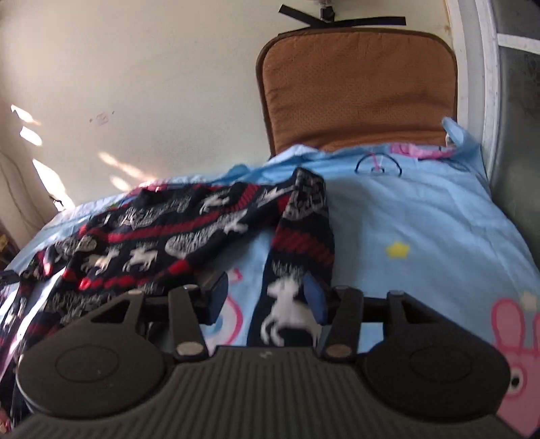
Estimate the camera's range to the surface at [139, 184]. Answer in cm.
approximately 47.9cm
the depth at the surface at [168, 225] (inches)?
approximately 13.6in
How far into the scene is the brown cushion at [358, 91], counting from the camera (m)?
approximately 0.301m
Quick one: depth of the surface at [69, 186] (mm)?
approximately 512mm
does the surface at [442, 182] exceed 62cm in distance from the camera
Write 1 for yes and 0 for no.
0
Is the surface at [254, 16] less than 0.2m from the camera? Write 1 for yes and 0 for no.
0
